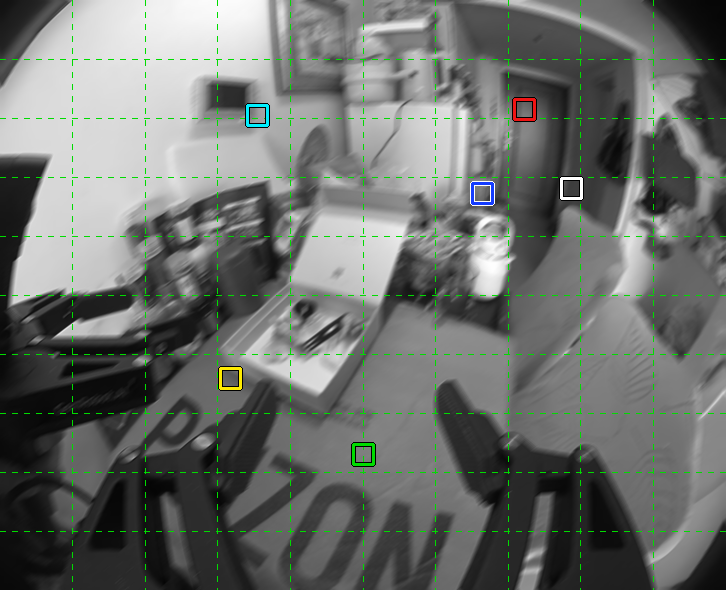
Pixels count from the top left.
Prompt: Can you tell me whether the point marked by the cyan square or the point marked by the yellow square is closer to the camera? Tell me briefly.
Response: Looks like the point marked by the yellow square.

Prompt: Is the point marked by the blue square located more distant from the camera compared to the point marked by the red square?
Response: no

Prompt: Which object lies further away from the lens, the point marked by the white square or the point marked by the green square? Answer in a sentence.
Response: The more distant is the point marked by the white square.

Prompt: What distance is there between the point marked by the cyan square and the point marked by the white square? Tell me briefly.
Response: Estimated: 349.4 cm.

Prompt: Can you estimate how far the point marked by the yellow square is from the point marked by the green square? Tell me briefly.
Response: 28.7 cm

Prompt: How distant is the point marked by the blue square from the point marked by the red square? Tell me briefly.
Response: About 240.2 cm, straight-line.

